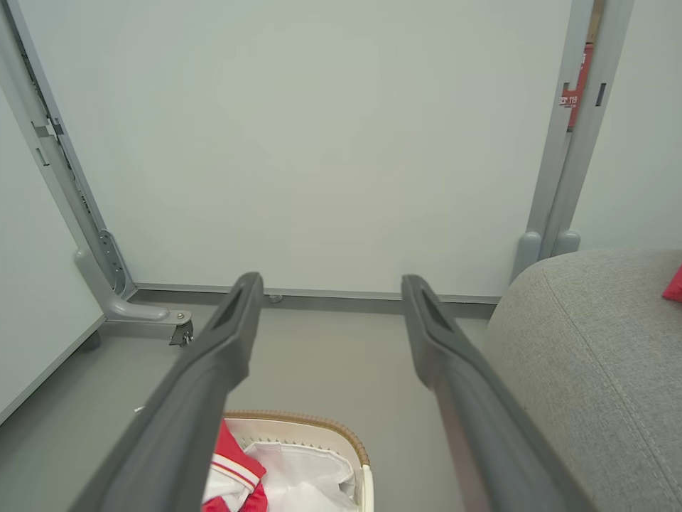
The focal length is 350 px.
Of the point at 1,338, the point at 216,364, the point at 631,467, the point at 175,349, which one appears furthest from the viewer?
the point at 175,349

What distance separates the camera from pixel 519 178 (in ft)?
2.261

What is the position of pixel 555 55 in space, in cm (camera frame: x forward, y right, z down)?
(59.2, 34.6, -32.3)

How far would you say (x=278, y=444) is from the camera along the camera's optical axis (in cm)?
49.4

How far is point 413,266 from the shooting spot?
799 millimetres

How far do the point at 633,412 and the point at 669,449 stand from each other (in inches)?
1.36

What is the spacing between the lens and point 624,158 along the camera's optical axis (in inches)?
25.43

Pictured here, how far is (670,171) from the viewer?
0.644 meters

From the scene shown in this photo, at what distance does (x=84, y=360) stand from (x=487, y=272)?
3.266 feet

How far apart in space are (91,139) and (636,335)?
989mm

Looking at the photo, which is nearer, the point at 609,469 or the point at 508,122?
the point at 609,469

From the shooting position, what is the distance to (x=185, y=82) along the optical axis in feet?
2.224

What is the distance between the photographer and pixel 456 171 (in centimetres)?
69.7

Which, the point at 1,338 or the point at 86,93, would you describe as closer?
the point at 1,338

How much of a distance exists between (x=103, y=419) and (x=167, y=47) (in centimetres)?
74.6

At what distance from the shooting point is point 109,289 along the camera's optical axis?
32.29 inches

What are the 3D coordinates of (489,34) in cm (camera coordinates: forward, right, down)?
(58.9, 23.8, -35.4)

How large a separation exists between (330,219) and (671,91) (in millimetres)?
620

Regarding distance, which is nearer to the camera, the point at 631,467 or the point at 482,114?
the point at 631,467

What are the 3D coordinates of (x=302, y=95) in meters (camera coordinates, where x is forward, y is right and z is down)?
(0.667, -0.072, -0.297)

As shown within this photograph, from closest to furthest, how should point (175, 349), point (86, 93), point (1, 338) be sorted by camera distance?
point (1, 338)
point (86, 93)
point (175, 349)

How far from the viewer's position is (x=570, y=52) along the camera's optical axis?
588 mm

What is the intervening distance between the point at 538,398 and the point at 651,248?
0.248 metres
